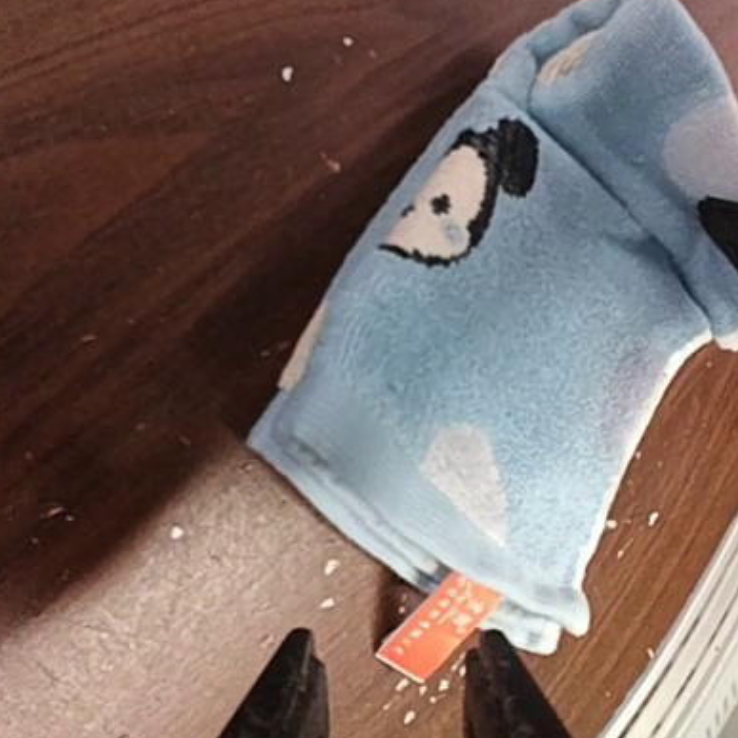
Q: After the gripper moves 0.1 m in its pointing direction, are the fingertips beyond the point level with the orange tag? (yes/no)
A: Yes.
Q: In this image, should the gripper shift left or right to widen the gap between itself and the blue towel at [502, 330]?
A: Left.
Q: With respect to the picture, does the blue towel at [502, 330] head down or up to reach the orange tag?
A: Down.
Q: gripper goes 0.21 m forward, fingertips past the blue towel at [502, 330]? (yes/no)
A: Yes.
